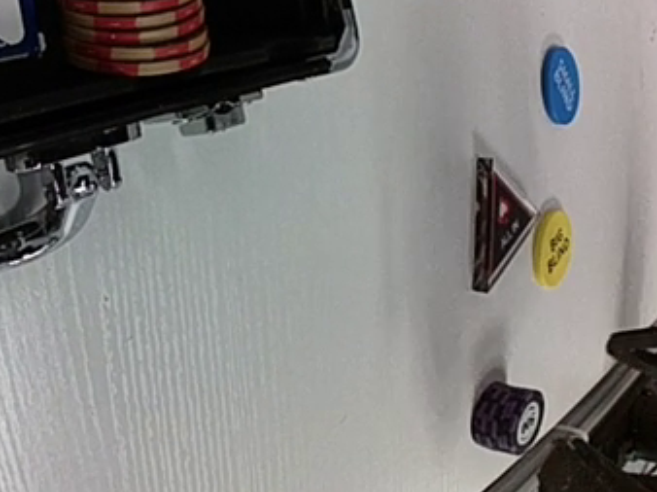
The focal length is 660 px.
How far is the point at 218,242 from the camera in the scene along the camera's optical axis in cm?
22.4

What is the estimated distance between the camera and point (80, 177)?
0.495ft

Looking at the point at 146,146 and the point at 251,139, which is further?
the point at 251,139

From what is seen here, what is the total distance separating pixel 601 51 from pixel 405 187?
26.2cm

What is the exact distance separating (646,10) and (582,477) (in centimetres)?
57.3

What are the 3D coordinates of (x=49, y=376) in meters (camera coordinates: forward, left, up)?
(0.186, 0.083, -0.041)

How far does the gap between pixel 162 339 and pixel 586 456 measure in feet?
0.500

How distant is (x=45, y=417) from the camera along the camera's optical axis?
186 millimetres

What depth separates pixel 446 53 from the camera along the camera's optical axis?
0.307 meters

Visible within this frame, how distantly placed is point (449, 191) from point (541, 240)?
0.350 ft

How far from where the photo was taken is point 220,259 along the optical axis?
0.742 ft

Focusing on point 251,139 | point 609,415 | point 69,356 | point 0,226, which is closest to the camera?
point 0,226

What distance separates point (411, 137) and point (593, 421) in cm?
33.8

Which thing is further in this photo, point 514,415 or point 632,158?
point 632,158

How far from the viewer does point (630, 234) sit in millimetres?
538

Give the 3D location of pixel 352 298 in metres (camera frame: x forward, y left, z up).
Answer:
(0.279, -0.010, -0.022)

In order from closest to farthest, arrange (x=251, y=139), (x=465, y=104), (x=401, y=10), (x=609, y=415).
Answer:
(x=251, y=139), (x=401, y=10), (x=465, y=104), (x=609, y=415)

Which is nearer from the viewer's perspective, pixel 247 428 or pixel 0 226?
pixel 0 226

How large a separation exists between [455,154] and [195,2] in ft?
0.635

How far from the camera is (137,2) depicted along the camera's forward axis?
0.144 m

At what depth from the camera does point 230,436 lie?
0.241 metres

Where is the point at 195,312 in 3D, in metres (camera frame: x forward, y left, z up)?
(0.222, 0.045, -0.023)

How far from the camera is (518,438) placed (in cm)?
36.2
